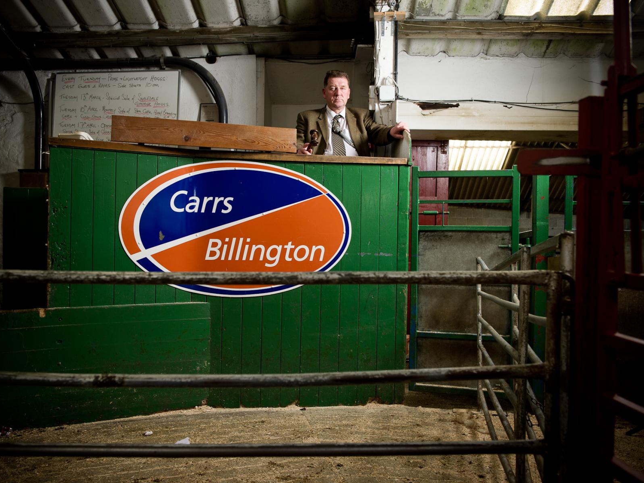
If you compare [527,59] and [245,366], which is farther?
[527,59]

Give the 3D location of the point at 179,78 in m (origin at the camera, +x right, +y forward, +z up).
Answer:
(-1.74, 4.36, 1.99)

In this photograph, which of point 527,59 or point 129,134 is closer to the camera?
point 129,134

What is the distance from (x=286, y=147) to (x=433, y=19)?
2.45 meters

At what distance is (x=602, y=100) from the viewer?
1024 mm

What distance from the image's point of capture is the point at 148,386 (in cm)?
96

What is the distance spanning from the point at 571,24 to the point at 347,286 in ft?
12.0

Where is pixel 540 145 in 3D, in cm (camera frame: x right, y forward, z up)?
(379, 630, 166)

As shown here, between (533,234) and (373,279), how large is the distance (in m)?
2.76

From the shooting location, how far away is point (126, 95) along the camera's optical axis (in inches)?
170

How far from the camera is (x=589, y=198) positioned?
3.36ft

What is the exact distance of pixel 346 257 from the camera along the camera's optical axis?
110 inches

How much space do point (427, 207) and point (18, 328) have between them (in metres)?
3.92

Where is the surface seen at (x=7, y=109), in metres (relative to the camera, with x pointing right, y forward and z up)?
(-3.92, 4.42, 1.65)

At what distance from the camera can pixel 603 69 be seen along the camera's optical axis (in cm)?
412

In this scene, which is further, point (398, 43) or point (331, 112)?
point (398, 43)

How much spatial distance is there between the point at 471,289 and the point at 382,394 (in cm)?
132

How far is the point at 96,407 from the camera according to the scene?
7.91 feet

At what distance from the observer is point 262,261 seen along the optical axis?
264 centimetres

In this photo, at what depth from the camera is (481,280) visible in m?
1.02

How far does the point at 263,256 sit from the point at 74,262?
130 centimetres

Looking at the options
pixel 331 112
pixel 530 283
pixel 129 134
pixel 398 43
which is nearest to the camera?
pixel 530 283

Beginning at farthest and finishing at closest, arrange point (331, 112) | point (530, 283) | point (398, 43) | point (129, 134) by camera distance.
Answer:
point (398, 43)
point (331, 112)
point (129, 134)
point (530, 283)
